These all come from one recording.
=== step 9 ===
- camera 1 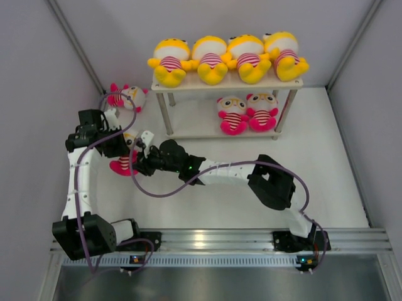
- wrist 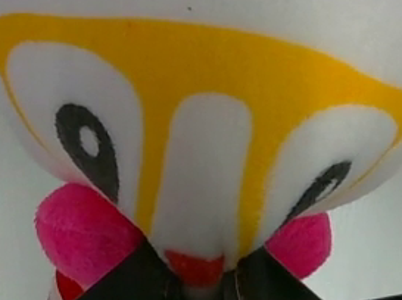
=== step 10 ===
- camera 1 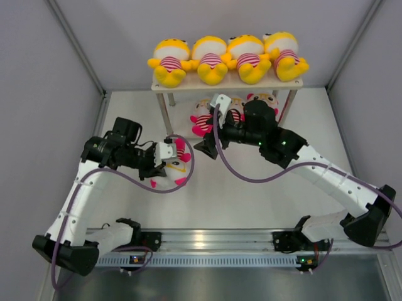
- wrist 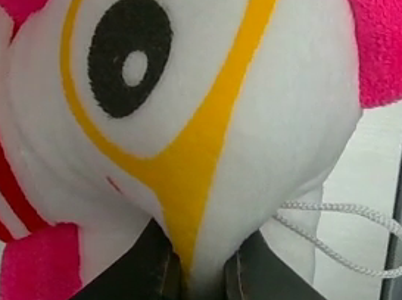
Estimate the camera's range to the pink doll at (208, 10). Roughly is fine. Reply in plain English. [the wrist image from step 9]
The pink doll at (208, 10) sits 3 inches from the camera.

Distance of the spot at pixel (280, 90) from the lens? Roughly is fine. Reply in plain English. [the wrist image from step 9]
The z-distance from the camera to the spot at pixel (280, 90) is 4 inches.

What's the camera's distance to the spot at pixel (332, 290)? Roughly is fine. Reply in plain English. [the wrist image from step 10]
Seen from the camera, the spot at pixel (332, 290) lies at a depth of 15 inches.

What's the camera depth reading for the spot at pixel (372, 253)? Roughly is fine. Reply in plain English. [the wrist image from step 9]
The spot at pixel (372, 253) is at a depth of 15 inches.

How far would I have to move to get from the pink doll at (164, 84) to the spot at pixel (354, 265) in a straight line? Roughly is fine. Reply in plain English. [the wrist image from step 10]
Taking depth into account, the pink doll at (164, 84) and the spot at pixel (354, 265) are 12 inches apart.

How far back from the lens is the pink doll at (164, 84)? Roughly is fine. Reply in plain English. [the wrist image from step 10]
As far as I can tell, the pink doll at (164, 84) is 4 inches from the camera.

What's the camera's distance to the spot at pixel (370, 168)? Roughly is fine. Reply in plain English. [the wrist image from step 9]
The spot at pixel (370, 168) is at a depth of 4 inches.

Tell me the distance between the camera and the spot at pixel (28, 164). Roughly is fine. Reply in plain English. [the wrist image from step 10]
The spot at pixel (28, 164) lies at roughly 5 inches from the camera.

